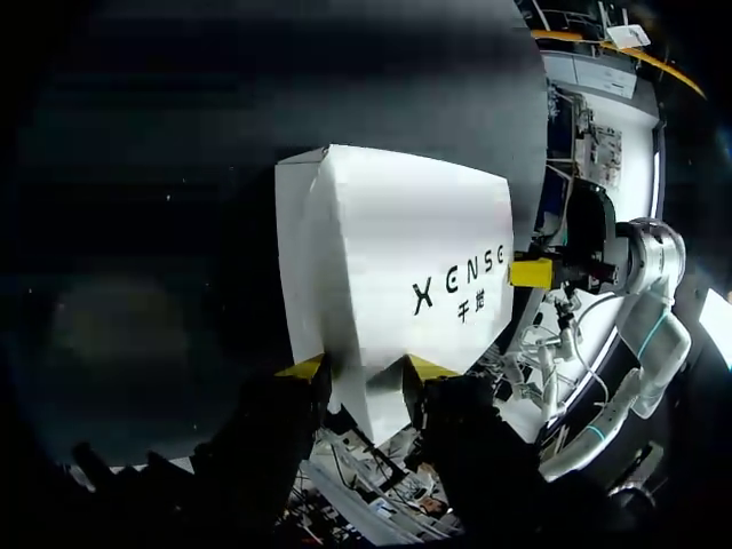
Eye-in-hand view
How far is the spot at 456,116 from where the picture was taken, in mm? 172 mm.
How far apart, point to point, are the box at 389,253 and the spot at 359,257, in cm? 1.4 cm.
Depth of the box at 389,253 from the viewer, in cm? 9.1 cm.
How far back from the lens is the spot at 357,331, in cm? 8.6 cm.
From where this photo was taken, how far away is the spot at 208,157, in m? 0.077 m.
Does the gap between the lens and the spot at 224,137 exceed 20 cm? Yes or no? No.
